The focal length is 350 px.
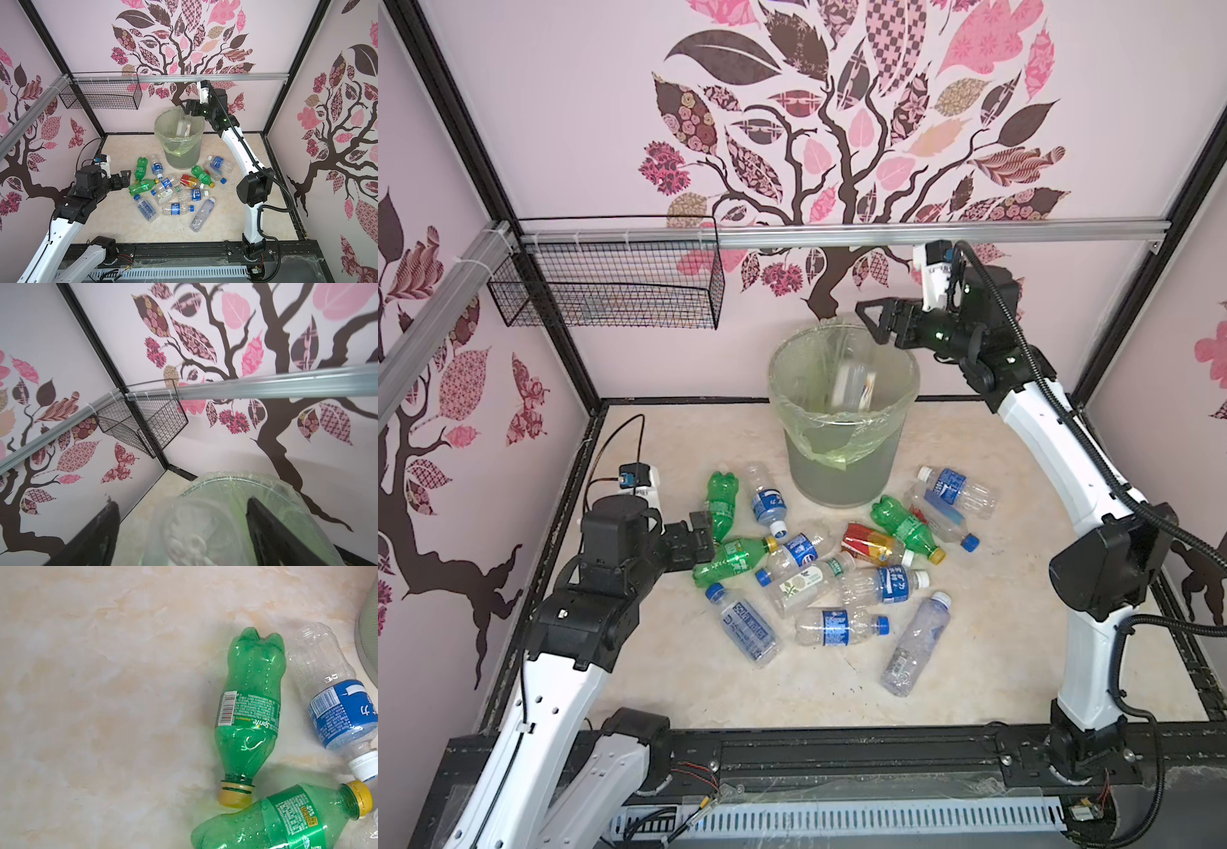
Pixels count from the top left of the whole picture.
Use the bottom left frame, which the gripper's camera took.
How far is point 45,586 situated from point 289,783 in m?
0.348

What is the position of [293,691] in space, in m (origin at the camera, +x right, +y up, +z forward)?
(0.122, 0.018, 0.386)

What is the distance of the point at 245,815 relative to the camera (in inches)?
11.29

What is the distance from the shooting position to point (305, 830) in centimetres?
26.6

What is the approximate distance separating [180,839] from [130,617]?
241mm

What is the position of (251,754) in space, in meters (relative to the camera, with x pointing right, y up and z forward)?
(0.059, -0.039, 0.313)

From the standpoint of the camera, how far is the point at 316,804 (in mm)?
276

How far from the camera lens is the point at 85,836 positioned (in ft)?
1.094

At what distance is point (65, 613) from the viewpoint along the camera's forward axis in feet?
1.427

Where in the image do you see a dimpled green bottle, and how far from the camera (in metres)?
(273, 837), 0.268 metres

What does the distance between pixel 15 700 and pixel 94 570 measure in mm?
174

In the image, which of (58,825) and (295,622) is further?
(295,622)

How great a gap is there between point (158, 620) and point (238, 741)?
18.8 centimetres

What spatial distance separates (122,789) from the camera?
349mm

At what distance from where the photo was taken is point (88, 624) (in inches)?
16.82

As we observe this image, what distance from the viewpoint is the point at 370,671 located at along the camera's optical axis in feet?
1.256

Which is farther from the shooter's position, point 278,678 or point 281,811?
point 278,678

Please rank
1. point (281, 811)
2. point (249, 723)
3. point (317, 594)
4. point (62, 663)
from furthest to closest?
point (317, 594)
point (62, 663)
point (249, 723)
point (281, 811)
